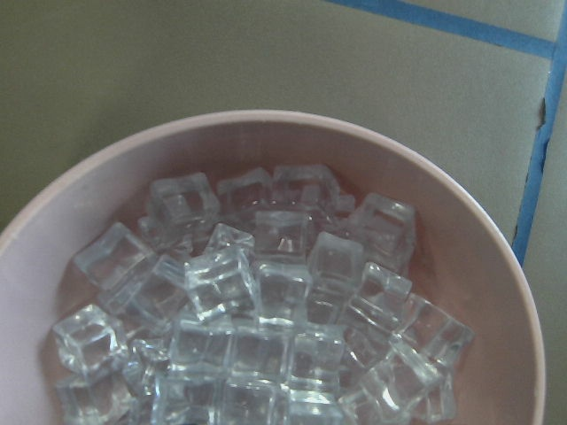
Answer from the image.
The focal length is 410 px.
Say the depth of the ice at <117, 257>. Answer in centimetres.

roughly 17.2 centimetres

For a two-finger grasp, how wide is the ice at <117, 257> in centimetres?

roughly 2.6 centimetres

